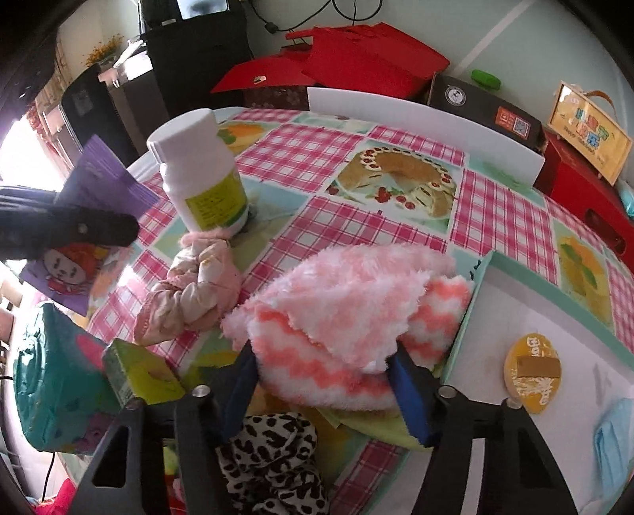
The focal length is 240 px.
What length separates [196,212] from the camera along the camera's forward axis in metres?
0.154

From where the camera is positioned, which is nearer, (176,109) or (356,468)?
(356,468)

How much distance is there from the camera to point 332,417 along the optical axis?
0.363 feet

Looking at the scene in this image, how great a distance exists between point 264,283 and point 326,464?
122 millimetres

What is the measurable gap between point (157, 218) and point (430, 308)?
0.265 m

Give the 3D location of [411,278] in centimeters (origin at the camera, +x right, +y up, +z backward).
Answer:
(4.5, 0.0, -11.5)

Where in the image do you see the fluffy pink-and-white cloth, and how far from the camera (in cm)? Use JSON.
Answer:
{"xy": [349, 309], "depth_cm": 10.7}

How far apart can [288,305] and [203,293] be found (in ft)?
0.210

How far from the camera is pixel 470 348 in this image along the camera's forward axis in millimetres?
126

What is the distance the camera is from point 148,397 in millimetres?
85

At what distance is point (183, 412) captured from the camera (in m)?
0.059

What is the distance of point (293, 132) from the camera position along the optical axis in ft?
0.896

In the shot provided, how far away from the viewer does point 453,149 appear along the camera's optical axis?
0.241 meters

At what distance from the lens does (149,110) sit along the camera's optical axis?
466 millimetres

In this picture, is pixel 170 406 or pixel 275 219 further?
pixel 275 219

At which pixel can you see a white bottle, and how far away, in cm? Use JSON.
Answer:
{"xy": [200, 174], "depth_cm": 13.5}

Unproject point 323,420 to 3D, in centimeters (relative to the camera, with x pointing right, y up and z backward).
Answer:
(0.1, -7.5, -11.5)

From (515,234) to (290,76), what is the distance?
1.546 ft

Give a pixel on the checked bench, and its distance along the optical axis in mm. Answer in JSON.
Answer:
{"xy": [301, 155], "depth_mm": 247}

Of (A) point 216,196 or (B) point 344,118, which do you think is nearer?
(A) point 216,196
